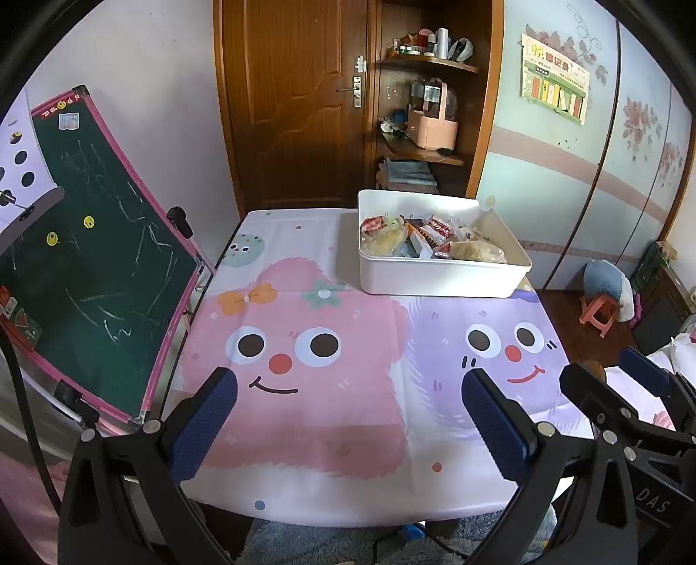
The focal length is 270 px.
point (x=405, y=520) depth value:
21.8cm
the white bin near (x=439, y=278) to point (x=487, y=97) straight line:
81.5cm
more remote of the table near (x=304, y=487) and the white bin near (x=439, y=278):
the white bin
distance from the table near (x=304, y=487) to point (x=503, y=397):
27.2cm
